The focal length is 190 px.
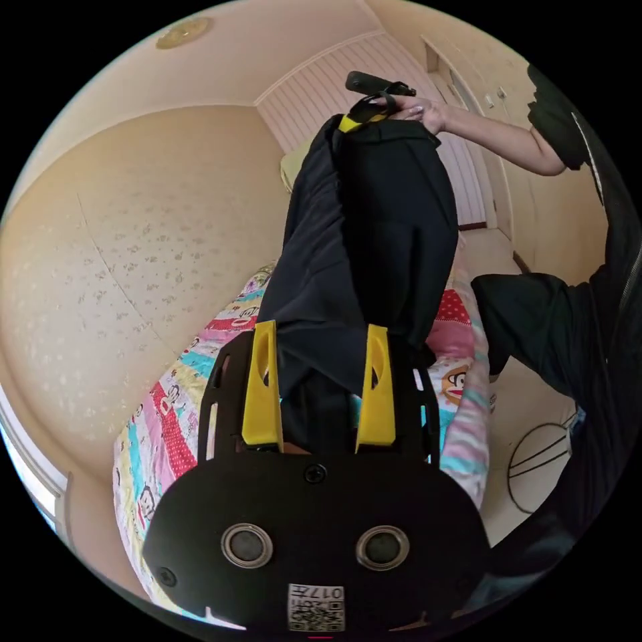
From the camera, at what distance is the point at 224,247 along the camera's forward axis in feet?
4.509

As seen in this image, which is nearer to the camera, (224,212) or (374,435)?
(374,435)

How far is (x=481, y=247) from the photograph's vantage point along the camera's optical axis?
1.483 m

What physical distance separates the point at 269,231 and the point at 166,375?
156.3 cm

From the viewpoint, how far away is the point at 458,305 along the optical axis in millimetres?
332

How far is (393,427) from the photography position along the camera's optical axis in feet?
0.211

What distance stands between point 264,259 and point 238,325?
0.968m

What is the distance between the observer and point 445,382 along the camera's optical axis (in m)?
0.243

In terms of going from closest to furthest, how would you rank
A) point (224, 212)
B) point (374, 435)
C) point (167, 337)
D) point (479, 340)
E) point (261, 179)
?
point (374, 435) → point (479, 340) → point (167, 337) → point (224, 212) → point (261, 179)

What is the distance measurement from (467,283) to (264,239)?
1764 mm

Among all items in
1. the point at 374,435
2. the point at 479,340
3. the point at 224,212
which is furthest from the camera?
the point at 224,212

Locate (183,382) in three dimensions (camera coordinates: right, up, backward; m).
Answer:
(-0.666, -0.257, -0.738)

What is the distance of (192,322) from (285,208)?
158.2cm

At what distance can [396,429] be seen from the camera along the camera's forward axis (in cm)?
6.4

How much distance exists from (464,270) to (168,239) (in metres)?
1.713

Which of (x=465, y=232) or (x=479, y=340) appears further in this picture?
(x=465, y=232)

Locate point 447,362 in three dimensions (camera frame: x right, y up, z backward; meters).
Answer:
(0.201, -0.055, -0.266)

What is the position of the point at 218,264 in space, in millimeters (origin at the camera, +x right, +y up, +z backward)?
(-843, 512, -1341)

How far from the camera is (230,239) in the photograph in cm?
141.1

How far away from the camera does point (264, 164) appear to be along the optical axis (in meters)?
1.619

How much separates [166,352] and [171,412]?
0.642 metres

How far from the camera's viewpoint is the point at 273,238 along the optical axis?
1773 mm
